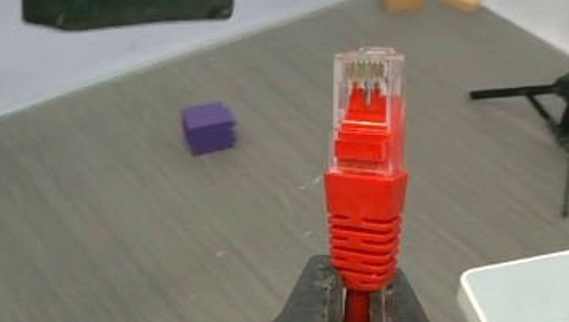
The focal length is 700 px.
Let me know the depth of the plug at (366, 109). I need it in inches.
Roughly 4.8 in

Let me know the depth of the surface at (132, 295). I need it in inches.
Roughly 20.6 in

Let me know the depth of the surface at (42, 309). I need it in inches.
Roughly 20.3 in

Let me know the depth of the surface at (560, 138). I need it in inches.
Roughly 25.6 in

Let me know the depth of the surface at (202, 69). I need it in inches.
Roughly 29.8 in

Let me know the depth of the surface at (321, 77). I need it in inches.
Roughly 29.4 in

